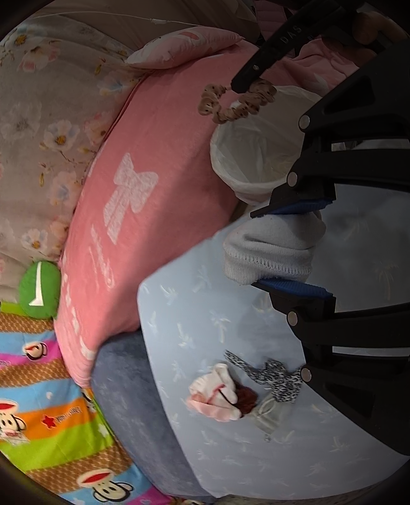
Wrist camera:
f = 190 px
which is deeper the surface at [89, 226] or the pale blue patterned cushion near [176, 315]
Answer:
the surface at [89, 226]
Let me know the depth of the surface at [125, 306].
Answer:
~52.1 centimetres
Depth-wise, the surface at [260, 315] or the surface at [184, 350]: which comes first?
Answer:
the surface at [260, 315]
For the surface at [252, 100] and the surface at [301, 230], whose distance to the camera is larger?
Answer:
the surface at [252, 100]
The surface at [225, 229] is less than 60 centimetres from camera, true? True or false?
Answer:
true
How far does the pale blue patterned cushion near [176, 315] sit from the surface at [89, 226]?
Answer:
~51.2 centimetres
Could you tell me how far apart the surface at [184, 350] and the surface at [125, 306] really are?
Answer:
~27.1 centimetres
